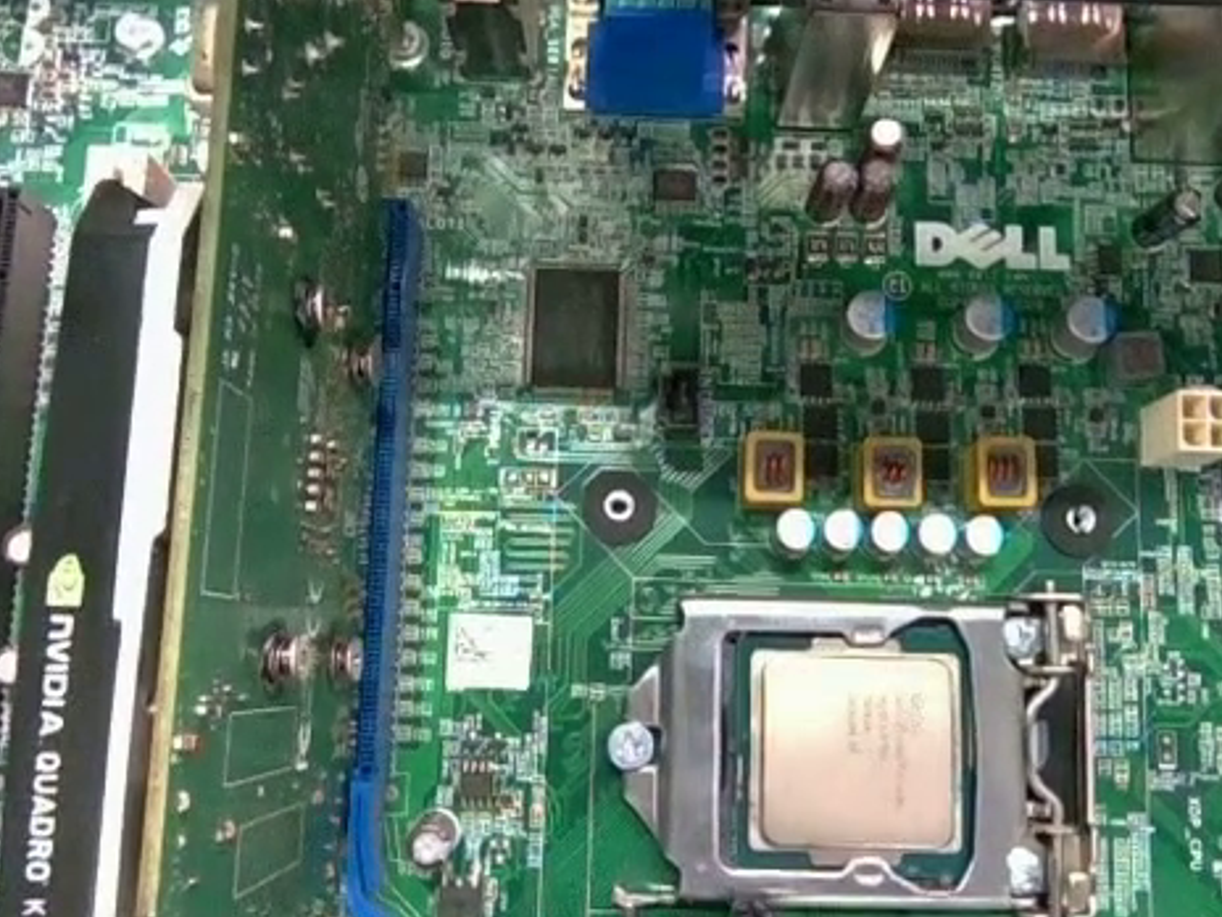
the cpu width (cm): 3.2
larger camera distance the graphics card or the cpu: cpu
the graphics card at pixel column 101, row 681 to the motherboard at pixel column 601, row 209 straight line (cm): 11.4
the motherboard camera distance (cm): 17.6
